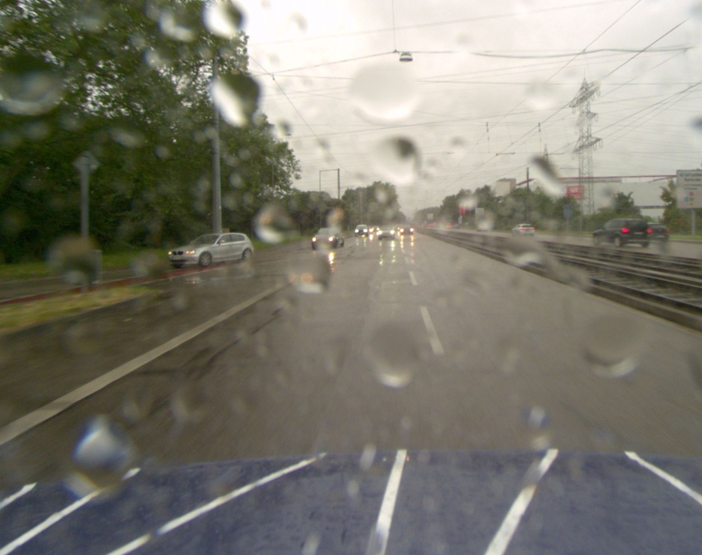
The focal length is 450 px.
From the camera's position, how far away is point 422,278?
42.8 feet

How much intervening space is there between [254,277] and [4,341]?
8249mm

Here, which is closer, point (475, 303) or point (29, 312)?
point (475, 303)

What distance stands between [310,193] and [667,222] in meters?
42.1

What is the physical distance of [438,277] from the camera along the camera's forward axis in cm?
1310

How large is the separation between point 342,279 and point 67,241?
21.3m

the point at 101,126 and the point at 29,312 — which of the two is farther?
the point at 101,126

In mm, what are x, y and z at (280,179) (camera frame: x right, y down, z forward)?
(-6391, -9432, 42742)

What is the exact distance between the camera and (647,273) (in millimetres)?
13141

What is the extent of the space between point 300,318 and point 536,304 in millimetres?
4509

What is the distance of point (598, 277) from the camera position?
12935 millimetres

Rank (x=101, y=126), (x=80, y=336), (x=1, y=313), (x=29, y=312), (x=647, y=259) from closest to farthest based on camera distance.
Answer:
(x=80, y=336) → (x=29, y=312) → (x=1, y=313) → (x=647, y=259) → (x=101, y=126)

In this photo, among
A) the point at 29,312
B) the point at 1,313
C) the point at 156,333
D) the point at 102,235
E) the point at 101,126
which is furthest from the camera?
the point at 102,235

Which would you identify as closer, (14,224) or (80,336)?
(80,336)

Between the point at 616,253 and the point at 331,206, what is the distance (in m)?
38.3

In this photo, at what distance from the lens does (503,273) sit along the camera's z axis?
13335mm

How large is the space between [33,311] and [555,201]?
76855mm

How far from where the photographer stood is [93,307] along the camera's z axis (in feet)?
31.8

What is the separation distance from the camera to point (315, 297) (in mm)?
10558

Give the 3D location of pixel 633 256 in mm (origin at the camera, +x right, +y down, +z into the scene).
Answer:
(12373, -908, 18083)

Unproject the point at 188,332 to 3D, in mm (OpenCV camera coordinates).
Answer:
(-2576, 845, 7845)

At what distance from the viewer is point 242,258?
70.7ft

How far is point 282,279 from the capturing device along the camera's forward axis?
14342 millimetres
